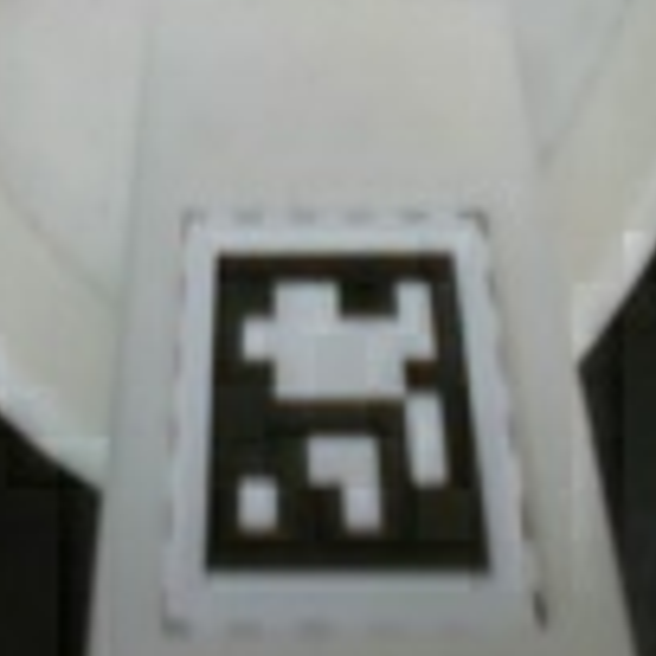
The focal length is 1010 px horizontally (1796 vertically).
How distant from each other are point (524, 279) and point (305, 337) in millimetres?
18

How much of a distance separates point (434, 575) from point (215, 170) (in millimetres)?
29

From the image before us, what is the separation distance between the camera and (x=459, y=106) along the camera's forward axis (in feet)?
0.301

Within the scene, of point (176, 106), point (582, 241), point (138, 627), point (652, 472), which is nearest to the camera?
point (138, 627)

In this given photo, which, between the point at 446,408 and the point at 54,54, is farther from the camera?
the point at 54,54

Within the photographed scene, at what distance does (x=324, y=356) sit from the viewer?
7.8cm

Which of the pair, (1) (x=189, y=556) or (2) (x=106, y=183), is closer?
(1) (x=189, y=556)

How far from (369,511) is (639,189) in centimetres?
5.1

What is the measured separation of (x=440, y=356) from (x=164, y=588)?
0.024 metres

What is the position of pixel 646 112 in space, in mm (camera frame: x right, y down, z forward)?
(35, -13, 113)

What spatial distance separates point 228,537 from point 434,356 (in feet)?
0.061

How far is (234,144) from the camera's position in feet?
0.288

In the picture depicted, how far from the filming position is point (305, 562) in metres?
0.069

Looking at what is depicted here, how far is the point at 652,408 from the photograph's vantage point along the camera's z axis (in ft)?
0.492

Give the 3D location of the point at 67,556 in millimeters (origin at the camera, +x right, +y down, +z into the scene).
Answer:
(-40, 20, 153)

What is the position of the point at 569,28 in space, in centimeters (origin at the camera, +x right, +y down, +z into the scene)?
(2.9, -2.0, 12.4)

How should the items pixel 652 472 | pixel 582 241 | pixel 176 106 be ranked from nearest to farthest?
pixel 176 106
pixel 582 241
pixel 652 472

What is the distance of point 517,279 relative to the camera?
0.082 meters

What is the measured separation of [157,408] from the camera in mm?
75

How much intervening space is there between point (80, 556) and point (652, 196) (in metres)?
0.088

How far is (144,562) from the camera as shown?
69 millimetres

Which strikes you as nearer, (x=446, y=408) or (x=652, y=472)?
(x=446, y=408)

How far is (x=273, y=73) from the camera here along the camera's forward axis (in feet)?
0.304
